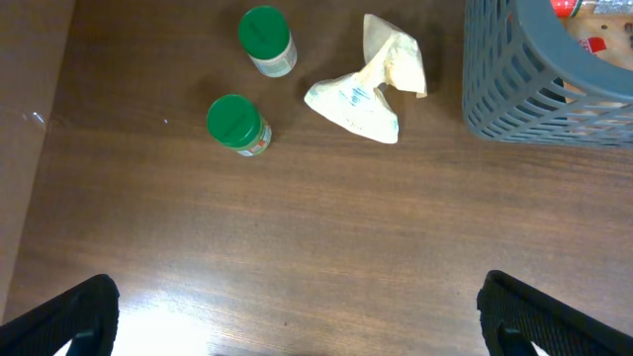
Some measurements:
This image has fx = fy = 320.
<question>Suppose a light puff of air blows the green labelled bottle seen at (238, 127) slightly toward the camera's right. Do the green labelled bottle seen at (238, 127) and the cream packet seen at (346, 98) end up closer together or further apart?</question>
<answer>closer together</answer>
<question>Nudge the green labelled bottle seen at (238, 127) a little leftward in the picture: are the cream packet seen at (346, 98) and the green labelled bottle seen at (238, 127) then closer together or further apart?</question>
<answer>further apart</answer>
